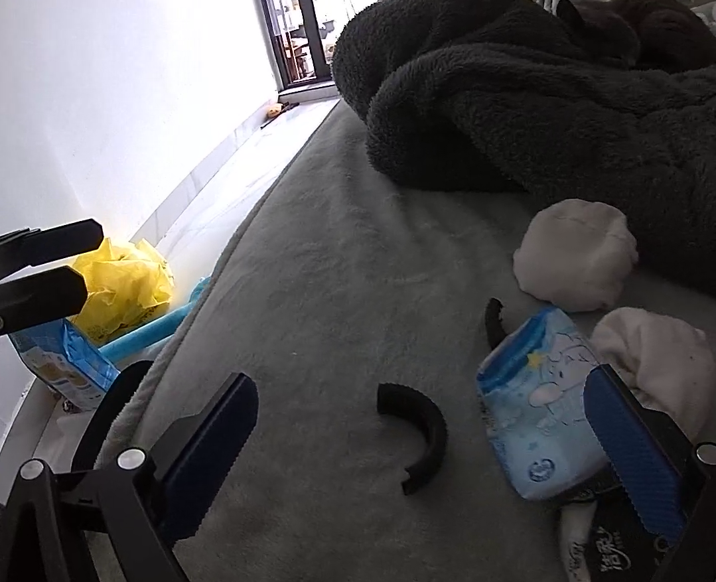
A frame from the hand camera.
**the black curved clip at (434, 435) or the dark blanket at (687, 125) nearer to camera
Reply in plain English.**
The black curved clip, it seems.

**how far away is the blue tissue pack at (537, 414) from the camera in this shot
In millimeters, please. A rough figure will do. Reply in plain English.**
The blue tissue pack at (537, 414) sits about 153mm away.

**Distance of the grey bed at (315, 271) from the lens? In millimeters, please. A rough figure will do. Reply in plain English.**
It's about 281mm away.

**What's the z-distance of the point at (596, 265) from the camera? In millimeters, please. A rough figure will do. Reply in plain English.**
The point at (596, 265) sits about 195mm away.

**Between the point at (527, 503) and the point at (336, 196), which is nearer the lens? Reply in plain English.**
The point at (527, 503), I think.

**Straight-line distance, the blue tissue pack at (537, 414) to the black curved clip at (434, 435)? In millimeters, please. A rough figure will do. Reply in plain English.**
Around 44mm, point to point.

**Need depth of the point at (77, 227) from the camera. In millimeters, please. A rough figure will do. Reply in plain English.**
Its depth is about 195mm.

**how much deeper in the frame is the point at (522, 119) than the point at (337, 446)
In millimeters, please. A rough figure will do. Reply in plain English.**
About 55mm further away.

